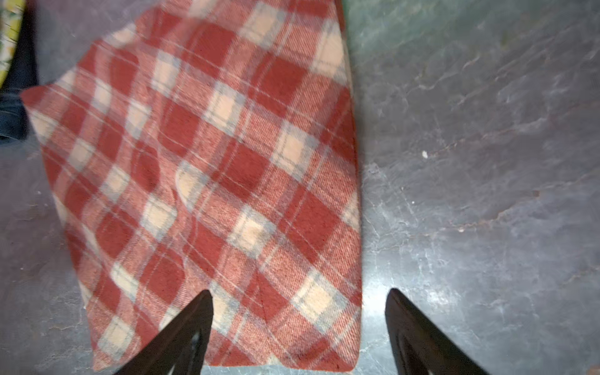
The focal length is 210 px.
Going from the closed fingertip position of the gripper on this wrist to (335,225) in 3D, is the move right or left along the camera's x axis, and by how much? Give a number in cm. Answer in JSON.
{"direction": "right", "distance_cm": 3.7}

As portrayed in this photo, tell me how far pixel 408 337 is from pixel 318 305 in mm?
141

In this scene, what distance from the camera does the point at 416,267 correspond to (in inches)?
7.32

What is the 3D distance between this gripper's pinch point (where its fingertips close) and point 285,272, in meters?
0.12

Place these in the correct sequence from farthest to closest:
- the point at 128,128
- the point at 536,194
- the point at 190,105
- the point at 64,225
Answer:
the point at 64,225 > the point at 128,128 > the point at 190,105 > the point at 536,194

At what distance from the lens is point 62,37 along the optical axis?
35.0 cm

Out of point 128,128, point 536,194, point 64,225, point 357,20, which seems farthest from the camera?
point 64,225

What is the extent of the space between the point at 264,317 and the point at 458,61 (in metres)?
0.28

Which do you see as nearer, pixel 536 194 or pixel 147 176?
pixel 536 194

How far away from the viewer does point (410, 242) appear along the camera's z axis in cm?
18.8

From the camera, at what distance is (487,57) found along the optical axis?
0.17 meters

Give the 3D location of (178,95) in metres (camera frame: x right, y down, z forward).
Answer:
(-0.135, -0.093, 0.242)

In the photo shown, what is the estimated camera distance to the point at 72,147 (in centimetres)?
33.3

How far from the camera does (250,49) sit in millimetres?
222

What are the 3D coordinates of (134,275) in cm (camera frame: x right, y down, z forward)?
(-19.9, 10.7, 26.1)

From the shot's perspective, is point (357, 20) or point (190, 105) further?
point (190, 105)

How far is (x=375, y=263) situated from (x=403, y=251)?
0.03 m

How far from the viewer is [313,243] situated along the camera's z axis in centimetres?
20.3

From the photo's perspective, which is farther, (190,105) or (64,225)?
(64,225)

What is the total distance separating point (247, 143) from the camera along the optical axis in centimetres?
22.8

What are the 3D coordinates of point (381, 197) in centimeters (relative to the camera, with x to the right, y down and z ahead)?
(7.9, 1.3, 19.6)

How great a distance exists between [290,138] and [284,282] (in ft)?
0.44

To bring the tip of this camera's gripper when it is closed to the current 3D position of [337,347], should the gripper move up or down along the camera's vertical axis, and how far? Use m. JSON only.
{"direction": "down", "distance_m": 0.087}

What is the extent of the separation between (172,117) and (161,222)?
0.12 meters

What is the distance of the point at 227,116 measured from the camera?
0.757 ft

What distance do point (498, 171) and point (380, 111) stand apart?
10.3 cm

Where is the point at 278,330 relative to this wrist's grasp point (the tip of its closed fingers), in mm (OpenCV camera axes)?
(-16, 88, 117)
